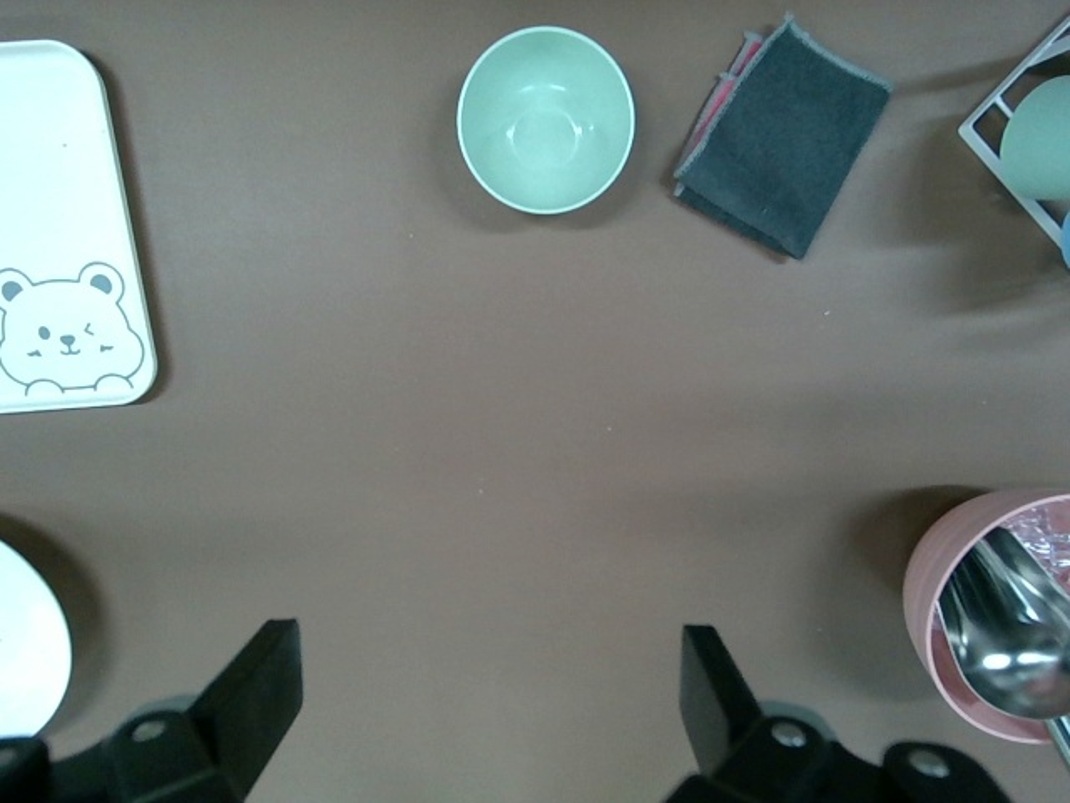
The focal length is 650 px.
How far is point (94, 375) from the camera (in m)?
0.517
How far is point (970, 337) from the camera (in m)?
0.521
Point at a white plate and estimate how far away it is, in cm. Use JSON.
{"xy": [76, 338], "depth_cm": 51.1}
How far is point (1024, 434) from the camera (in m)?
0.537
